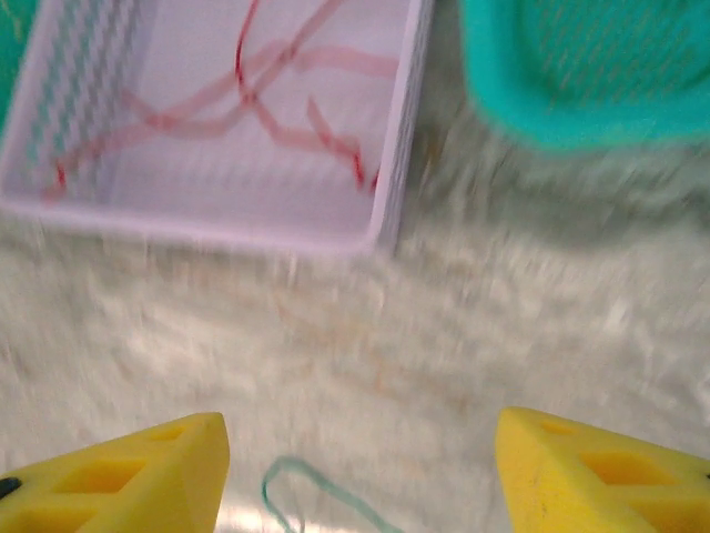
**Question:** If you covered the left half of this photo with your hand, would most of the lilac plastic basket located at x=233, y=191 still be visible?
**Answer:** No.

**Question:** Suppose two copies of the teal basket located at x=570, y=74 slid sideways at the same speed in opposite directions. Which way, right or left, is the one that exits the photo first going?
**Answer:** Right.

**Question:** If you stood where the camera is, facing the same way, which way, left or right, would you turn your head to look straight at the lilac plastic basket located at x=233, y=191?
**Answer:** Left.

